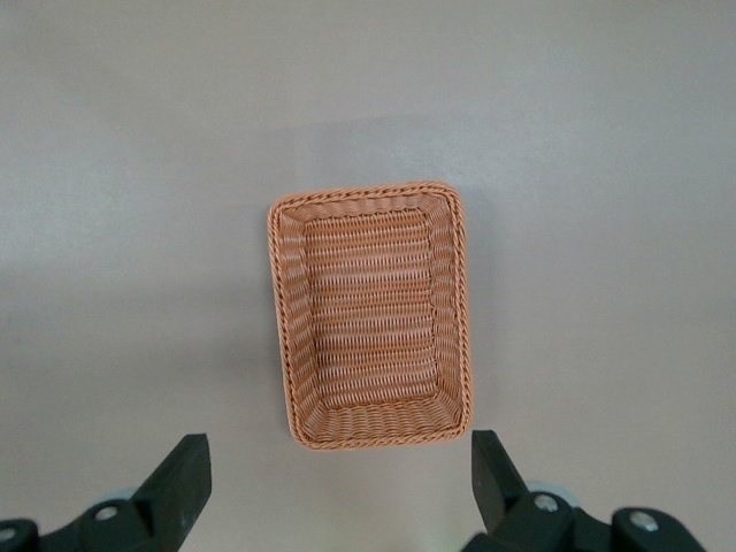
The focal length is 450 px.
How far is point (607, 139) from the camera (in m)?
0.58
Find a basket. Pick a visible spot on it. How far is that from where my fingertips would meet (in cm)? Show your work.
Where the fingertips would meet: at (341, 439), depth ≈ 16.4 cm
Basket: at (369, 259), depth ≈ 60.9 cm
Ahead = object depth - fingertip depth = 60.9 - 16.4 = 44.5 cm
Right of the fingertips ≈ 0.9 cm
Down from the fingertips ≈ -8.5 cm
Total distance = √(ahead² + right² + down²) = √(44.5² + 0.9² + (-8.5)²) = 45.3 cm
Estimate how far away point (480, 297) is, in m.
0.62
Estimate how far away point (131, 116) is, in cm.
59.0
